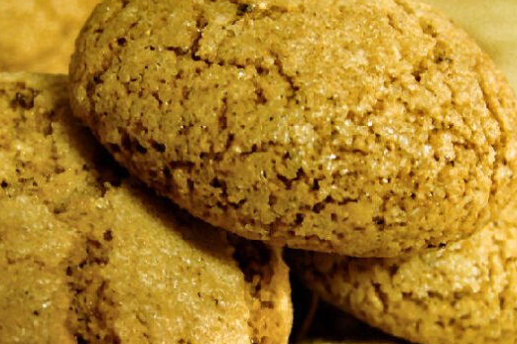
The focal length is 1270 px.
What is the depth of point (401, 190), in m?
0.15
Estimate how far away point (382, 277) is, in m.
0.17
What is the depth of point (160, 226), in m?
0.15
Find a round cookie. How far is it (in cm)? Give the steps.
Position in the image: (299, 104)
Opposite edges: (79, 40), (515, 165)
Apparent span = √((515 - 79)² + (165 - 40)²) = 454 px
True span ≈ 5.3 cm
Distance = focal length · true span / apparent span = 1270 · 5.3 / 454 = 14.8 cm
